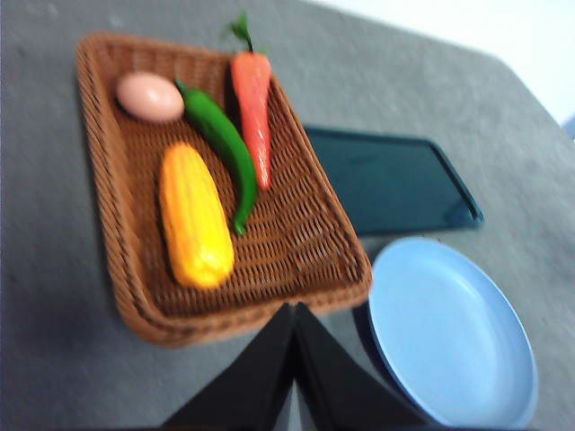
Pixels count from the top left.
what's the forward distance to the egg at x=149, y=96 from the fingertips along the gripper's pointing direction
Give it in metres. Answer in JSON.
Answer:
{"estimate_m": 0.300}
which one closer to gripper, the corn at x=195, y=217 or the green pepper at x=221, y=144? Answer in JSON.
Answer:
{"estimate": "corn"}
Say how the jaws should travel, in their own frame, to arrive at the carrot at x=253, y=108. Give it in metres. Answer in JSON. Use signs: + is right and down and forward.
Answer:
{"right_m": -0.043, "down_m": -0.028, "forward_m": 0.332}
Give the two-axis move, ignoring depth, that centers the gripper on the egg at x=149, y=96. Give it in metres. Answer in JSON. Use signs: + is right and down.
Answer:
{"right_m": -0.139, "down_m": -0.041}
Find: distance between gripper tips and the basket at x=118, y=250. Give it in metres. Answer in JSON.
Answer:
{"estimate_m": 0.184}
